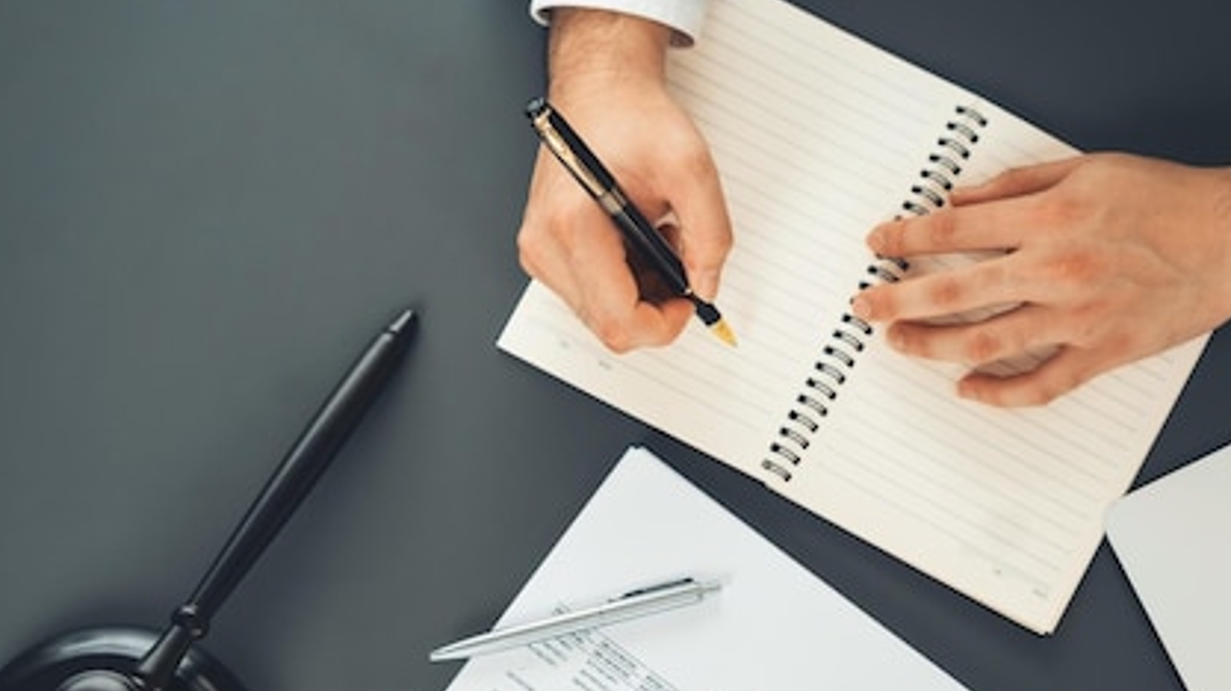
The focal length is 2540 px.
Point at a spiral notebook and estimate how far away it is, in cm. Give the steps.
Pixel: (830, 361)
Opposite edges: (683, 54), (1055, 621)
Size in the image = sqrt((1055 - 683)^2 + (621 - 54)^2) = 678 px
Actual size ≈ 30.0 cm
Distance = focal length * actual size / size in the image = 2540 * 30.0 / 678 = 112.4 cm
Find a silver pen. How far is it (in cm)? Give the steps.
Pixel: (583, 618)
Opposite edges: (432, 657), (718, 586)
Size in the image = sqrt((718 - 432)^2 + (657 - 586)^2) = 295 px
Actual size ≈ 12.8 cm
Distance = focal length * actual size / size in the image = 2540 * 12.8 / 295 = 110.2 cm
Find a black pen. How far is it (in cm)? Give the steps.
Pixel: (621, 208)
Opposite edges: (532, 101), (733, 344)
Size in the image = sqrt((733 - 532)^2 + (344 - 101)^2) = 315 px
Actual size ≈ 12.9 cm
Distance = focal length * actual size / size in the image = 2540 * 12.9 / 315 = 104.0 cm
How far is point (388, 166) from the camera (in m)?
1.13
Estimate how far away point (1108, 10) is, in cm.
114.3
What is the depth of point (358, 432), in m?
1.12
